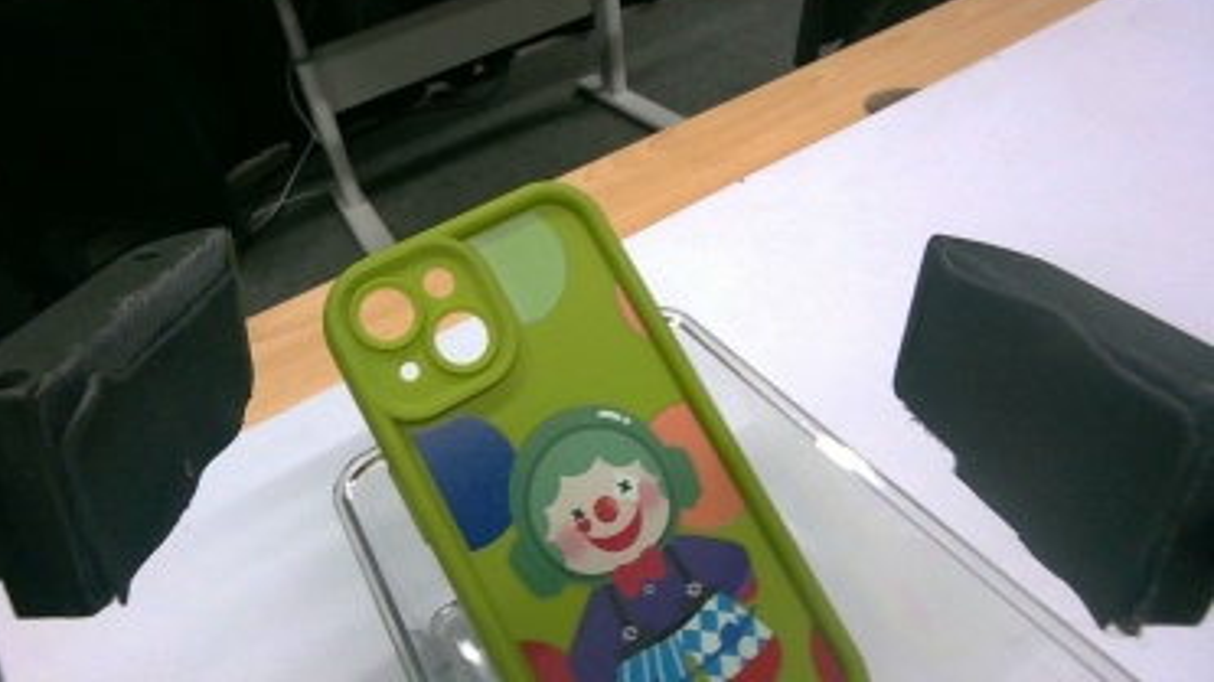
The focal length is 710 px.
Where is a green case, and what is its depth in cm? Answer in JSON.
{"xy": [595, 513], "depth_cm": 16.4}
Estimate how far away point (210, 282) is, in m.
0.09
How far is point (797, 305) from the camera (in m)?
0.29
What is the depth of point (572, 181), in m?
0.43
